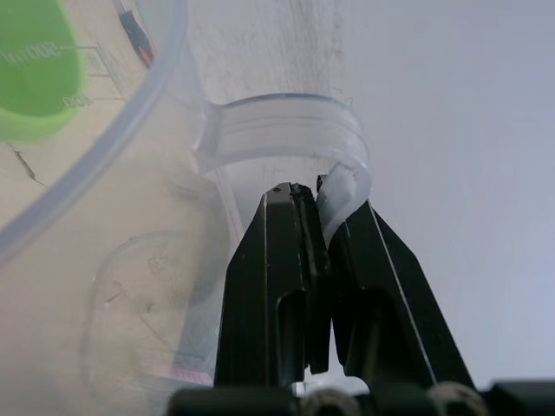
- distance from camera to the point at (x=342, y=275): 60mm
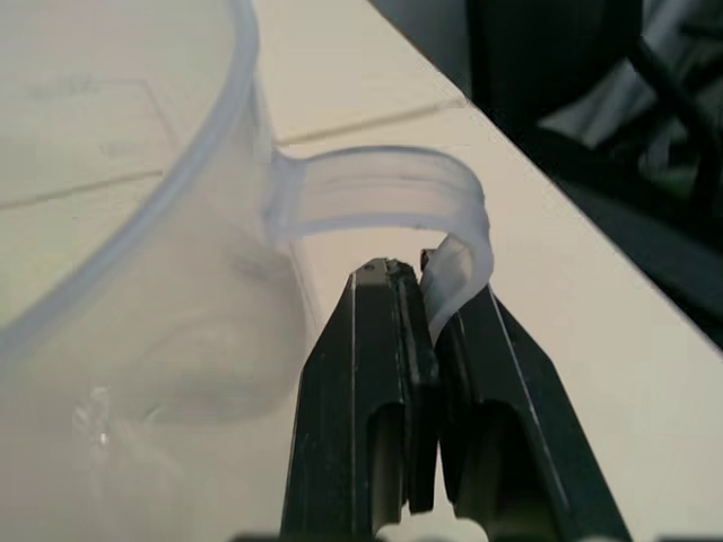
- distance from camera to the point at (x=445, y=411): 61mm
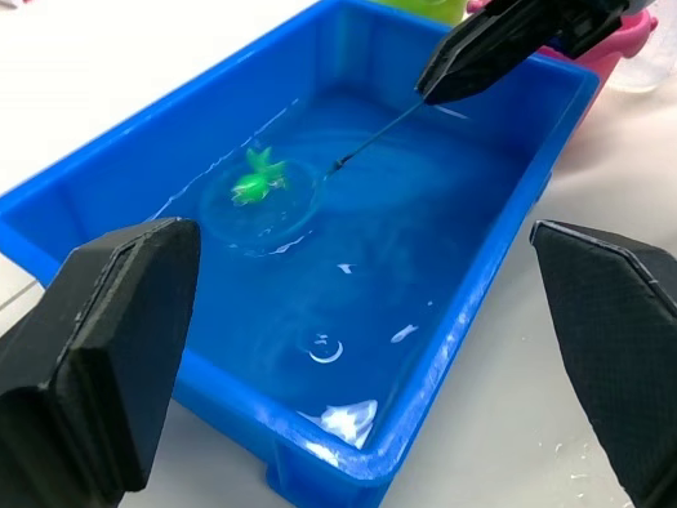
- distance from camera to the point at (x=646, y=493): 67mm
